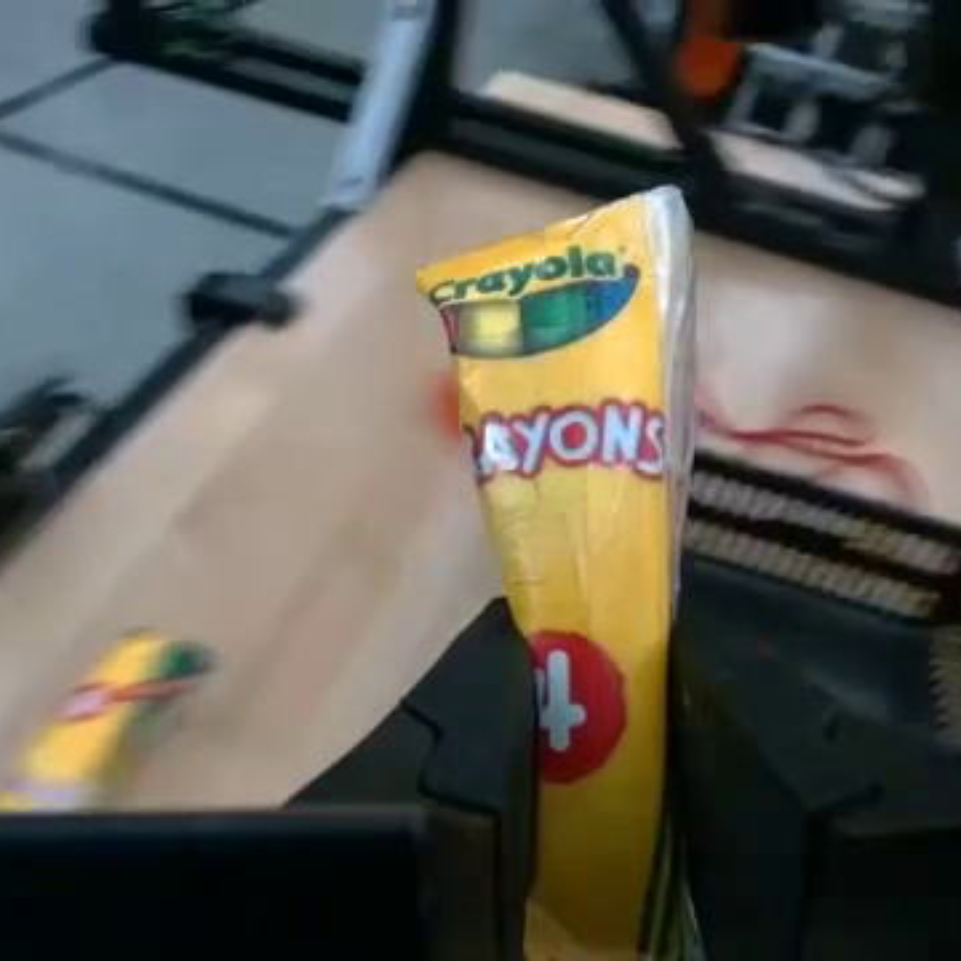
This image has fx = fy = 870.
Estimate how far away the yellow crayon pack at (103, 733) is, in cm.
26.8
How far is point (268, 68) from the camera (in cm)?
64.7
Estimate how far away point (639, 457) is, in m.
0.095
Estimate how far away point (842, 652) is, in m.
0.359
